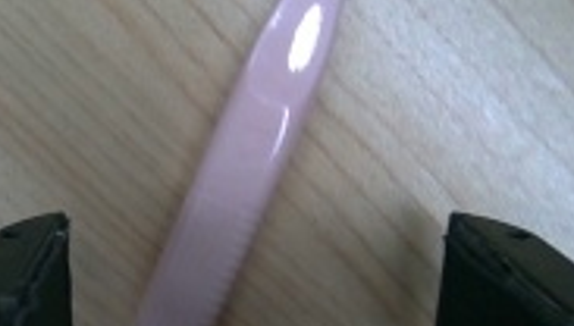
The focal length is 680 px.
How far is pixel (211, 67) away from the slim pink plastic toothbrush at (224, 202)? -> 2.3 centimeters.
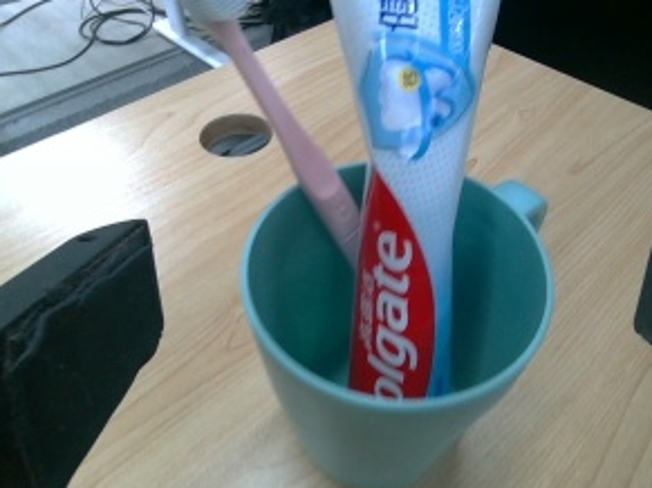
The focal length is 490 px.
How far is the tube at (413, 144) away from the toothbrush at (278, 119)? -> 4.3 centimeters.
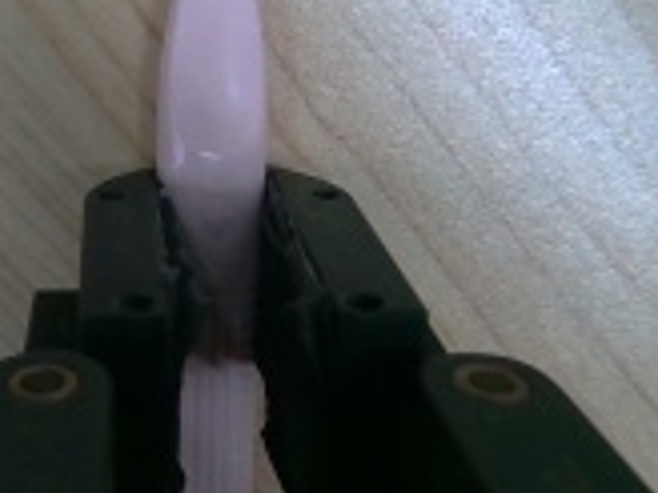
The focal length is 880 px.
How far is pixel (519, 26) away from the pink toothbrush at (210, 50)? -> 4.2 centimeters.
